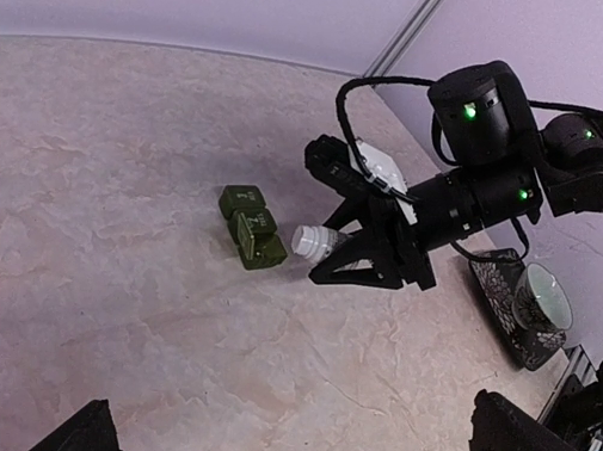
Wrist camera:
Is the green block @ (238, 197) at a distance of less than 58 cm from the tips of the gripper fingers? yes
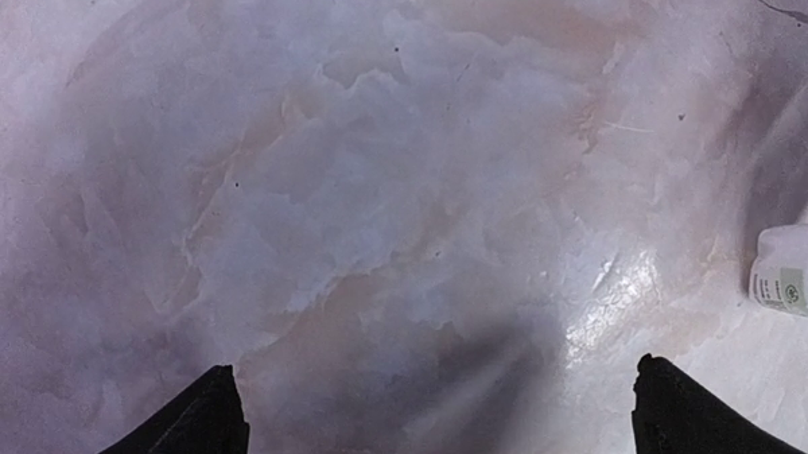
Is the white bottle at a distance of less than 4 cm from the tips of the gripper fingers? no
